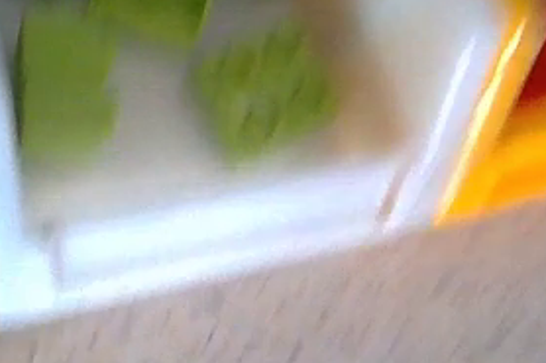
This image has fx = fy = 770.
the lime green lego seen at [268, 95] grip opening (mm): 37
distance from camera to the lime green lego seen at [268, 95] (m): 0.215
